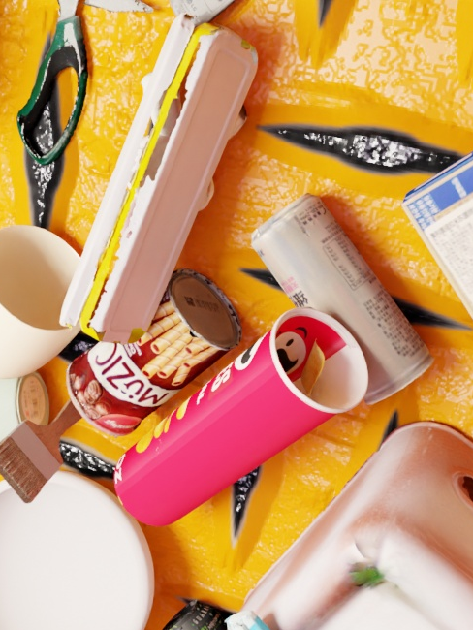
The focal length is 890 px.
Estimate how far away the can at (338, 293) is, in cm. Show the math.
Opposite edges: (278, 211), (407, 386)
True size across the view ~ 14.1 cm
Apparent size = sqrt((407 - 278)**2 + (386 - 211)**2) = 217 px
Distance from the camera = focal length * true size / apparent size = 890 * 14.1 / 217 = 57.8 cm
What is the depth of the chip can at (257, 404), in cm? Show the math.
Opposite edges: (114, 491), (353, 337)
True size across the view ~ 19.5 cm
Apparent size = sqrt((353 - 114)**2 + (491 - 337)**2) = 284 px
Distance from the camera = focal length * true size / apparent size = 890 * 19.5 / 284 = 61.1 cm
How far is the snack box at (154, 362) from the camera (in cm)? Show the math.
Opposite edges: (81, 417), (224, 293)
True size across the view ~ 13.8 cm
Apparent size = sqrt((224 - 81)**2 + (417 - 293)**2) = 189 px
Distance from the camera = focal length * true size / apparent size = 890 * 13.8 / 189 = 65.0 cm
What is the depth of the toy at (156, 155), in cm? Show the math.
Opposite edges: (188, 71), (117, 238)
True size across the view ~ 12.5 cm
Apparent size = sqrt((188 - 117)**2 + (238 - 71)**2) = 181 px
Distance from the camera = focal length * true size / apparent size = 890 * 12.5 / 181 = 61.5 cm
